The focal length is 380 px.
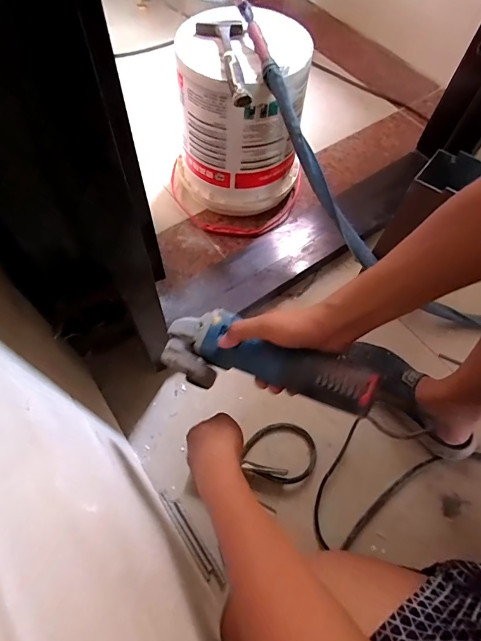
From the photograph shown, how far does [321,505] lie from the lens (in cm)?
68.4

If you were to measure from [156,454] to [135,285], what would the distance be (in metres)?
0.324

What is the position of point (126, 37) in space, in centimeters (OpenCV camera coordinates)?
(-47.6, -117.8, 152.7)

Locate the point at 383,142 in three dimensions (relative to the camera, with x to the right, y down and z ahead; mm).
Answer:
(416, -518, 1097)

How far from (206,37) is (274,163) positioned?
0.927ft

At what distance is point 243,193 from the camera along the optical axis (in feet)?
2.974

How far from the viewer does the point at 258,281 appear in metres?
0.860

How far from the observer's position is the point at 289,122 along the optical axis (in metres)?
0.686

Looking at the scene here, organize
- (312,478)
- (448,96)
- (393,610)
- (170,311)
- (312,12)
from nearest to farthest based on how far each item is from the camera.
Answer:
(393,610) → (312,478) → (170,311) → (448,96) → (312,12)

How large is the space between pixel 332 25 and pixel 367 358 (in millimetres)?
1273

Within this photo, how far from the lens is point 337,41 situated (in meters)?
1.282

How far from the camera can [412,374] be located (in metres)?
0.714

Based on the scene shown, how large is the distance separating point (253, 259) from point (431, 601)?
2.314ft

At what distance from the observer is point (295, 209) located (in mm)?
1027

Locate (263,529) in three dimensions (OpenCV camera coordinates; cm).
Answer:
(2.1, 19.1, 35.3)

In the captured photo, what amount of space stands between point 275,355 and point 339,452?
392 millimetres

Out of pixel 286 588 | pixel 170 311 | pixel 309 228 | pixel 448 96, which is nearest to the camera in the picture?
pixel 286 588

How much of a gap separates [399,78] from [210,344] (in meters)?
1.210

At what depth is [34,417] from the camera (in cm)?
27.7

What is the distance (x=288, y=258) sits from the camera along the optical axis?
876 mm

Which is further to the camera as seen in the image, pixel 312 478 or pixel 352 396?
pixel 312 478

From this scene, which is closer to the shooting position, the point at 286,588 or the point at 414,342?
the point at 286,588

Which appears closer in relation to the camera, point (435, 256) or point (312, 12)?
point (435, 256)
